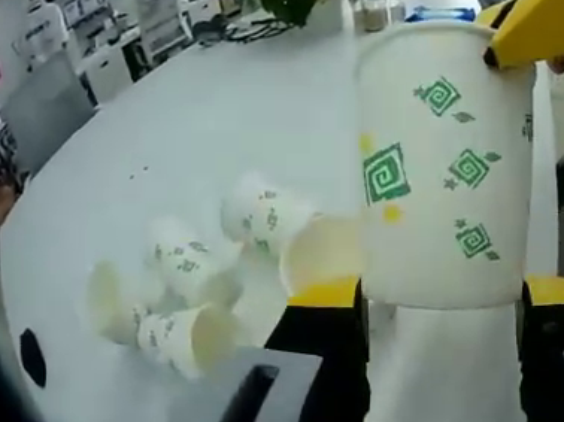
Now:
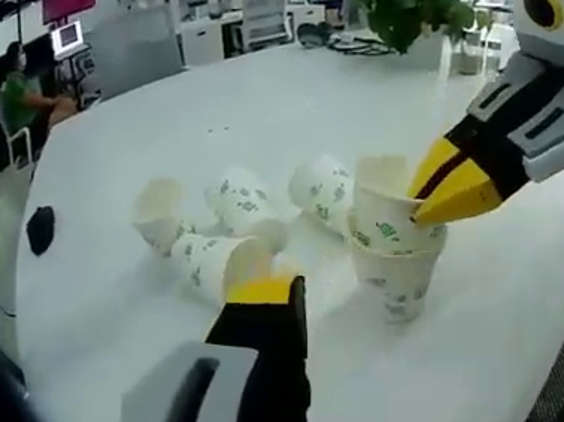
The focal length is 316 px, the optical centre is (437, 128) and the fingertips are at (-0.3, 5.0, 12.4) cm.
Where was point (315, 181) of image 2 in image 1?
[244, 211]
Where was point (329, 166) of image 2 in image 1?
[254, 188]
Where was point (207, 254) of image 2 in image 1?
[171, 341]
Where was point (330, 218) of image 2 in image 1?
[272, 249]
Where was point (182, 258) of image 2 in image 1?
[152, 351]
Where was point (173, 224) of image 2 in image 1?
[128, 317]
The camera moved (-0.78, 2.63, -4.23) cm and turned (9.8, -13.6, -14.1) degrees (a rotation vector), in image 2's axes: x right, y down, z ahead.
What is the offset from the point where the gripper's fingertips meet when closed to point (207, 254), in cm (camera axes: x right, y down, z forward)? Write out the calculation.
Match in image 1: (171, 341)
Lens distortion: too large to triangulate
Estimated depth ≈ 18.5 cm
Right of the camera ≈ -18.1 cm
Down from the camera ≈ 9.9 cm
From the fingertips = (right, down, depth) − fingertips = (-18.1, 9.9, 18.5) − (-0.3, 5.0, 12.4) = (-17.8, 4.9, 6.1) cm
Would the fingertips close on that exact spot? no
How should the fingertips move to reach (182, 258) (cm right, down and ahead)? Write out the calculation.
Match in image 1: (152, 351)
Lens distortion: too large to triangulate
Estimated depth ≈ 18.4 cm
Right of the camera ≈ -21.5 cm
Down from the camera ≈ 11.0 cm
From the fingertips = (right, down, depth) − fingertips = (-21.5, 11.0, 18.4) − (-0.3, 5.0, 12.4) = (-21.2, 6.0, 6.0) cm
Would the fingertips close on that exact spot? no
